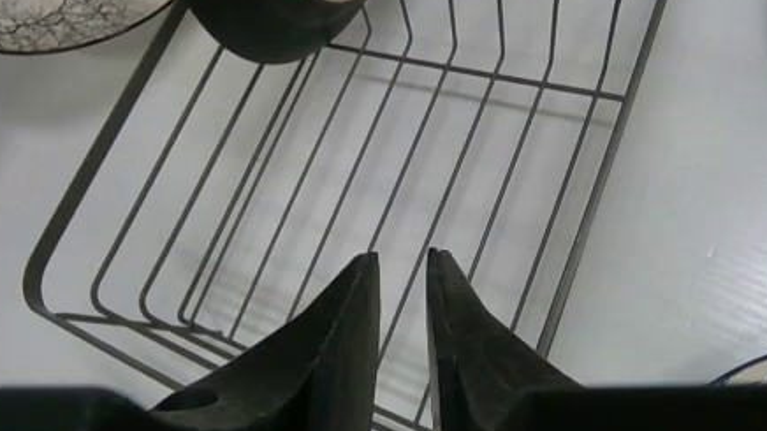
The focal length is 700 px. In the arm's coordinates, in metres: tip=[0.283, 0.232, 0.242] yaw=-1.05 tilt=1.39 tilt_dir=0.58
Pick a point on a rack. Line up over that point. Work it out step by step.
Rack: at (456, 124)
Spot straight below the gripper: (568, 428)
Gap right in the picture ~ -0.046 m
Gap up in the picture ~ 0.173 m
Picture right, in the arm's axes = (cos(yaw), sin(yaw)) = (cos(-1.05), sin(-1.05)) = (0.498, -0.867)
Picture up, in the arm's axes = (-sin(yaw), cos(yaw)) = (0.867, 0.498)
Move = gap right * picture right + gap up * picture up = -0.046 * (0.498, -0.867) + 0.173 * (0.867, 0.498) = (0.127, 0.126) m
Goal = tip + move = (0.283, 0.232) + (0.127, 0.126) = (0.410, 0.358) m
Distance to move = sqrt(0.127**2 + 0.126**2) = 0.179 m
Already lined up (within 0.02 m)? 0.179 >= 0.02, so no
